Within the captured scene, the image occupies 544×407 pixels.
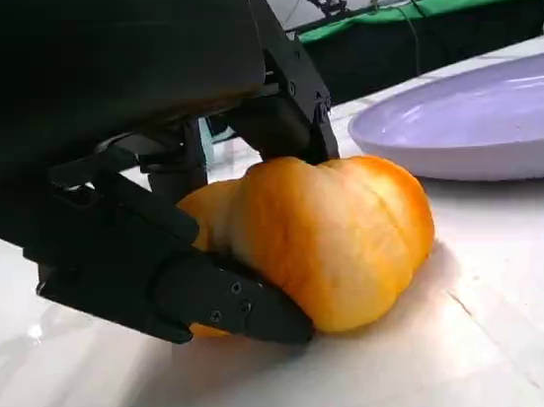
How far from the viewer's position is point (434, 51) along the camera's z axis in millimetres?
803

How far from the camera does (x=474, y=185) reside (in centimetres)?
19.9

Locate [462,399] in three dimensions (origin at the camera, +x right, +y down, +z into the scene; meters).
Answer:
(0.047, 0.049, 0.096)

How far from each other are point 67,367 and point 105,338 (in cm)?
1.8

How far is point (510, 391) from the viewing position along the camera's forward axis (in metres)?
0.094

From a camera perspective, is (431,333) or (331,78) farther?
(331,78)

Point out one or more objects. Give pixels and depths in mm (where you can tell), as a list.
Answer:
- plate [484,129]: 254 mm
- roll [337,233]

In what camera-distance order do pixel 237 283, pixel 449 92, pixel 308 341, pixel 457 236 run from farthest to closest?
1. pixel 449 92
2. pixel 457 236
3. pixel 308 341
4. pixel 237 283

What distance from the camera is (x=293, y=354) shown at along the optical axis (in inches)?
5.10

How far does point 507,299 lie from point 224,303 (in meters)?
0.088

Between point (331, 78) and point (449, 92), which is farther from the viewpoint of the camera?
point (331, 78)

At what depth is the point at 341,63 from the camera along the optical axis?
2.745ft

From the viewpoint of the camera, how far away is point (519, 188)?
183 mm

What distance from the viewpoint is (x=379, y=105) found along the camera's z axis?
272mm

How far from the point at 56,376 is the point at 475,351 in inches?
6.11

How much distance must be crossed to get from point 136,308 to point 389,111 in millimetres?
237

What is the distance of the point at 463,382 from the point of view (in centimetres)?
10.0

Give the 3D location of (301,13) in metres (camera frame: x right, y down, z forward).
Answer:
(0.142, -0.920, 1.841)
